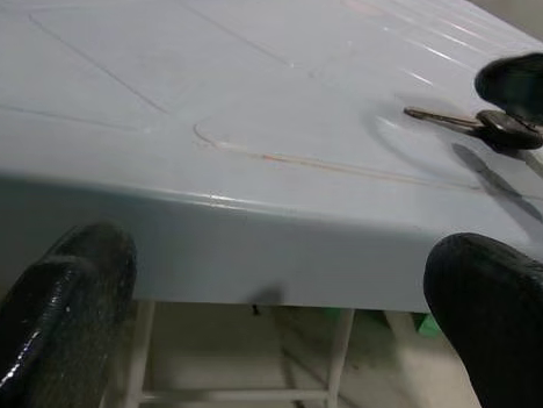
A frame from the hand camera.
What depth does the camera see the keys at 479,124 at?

251 mm.

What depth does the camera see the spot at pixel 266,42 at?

270 mm.

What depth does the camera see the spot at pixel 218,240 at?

135 mm.

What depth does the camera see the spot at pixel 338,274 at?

151 mm.

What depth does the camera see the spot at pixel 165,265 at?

136 mm.

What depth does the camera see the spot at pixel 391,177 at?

176 mm.

